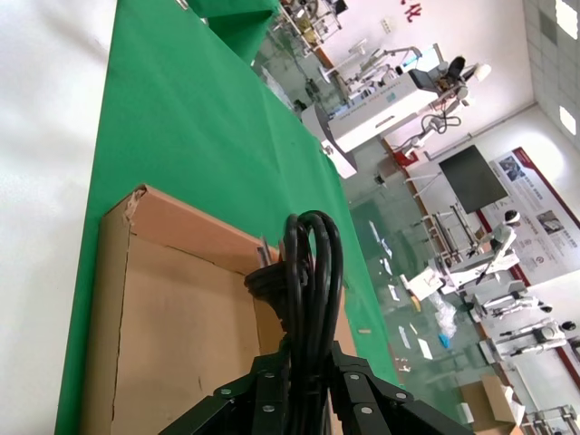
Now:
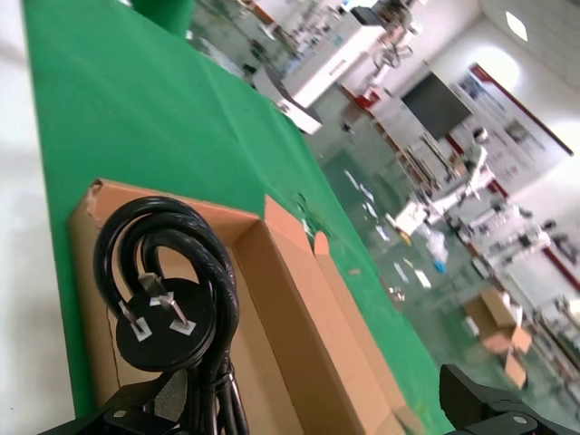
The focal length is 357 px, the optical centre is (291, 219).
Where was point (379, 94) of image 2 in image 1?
[418, 155]
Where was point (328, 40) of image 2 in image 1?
[381, 94]
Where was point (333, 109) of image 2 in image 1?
[371, 159]
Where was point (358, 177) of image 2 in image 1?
[381, 230]
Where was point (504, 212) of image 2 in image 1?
[522, 301]
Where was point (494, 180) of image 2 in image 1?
[517, 265]
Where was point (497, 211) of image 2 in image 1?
[515, 298]
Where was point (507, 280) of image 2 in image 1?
[513, 372]
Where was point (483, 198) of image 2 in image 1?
[503, 280]
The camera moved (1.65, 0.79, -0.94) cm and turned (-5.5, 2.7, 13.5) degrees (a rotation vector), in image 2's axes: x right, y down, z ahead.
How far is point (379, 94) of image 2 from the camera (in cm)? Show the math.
Same point in image 1: (418, 155)
Lens distortion: small
Without the rotation = (418, 155) rotated by (5.5, -2.7, -13.5) degrees = (380, 94)
Disparity in x = 380 - 379 = 1 px, too small to triangulate
Depth by eye ≈ 624.3 cm
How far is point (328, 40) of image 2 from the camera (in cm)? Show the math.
Same point in image 1: (381, 94)
Lens distortion: small
Without the rotation = (381, 94) rotated by (5.5, -2.7, -13.5) degrees = (330, 39)
Disparity in x = 330 - 328 = 2 px, too small to triangulate
Depth by eye ≈ 280.1 cm
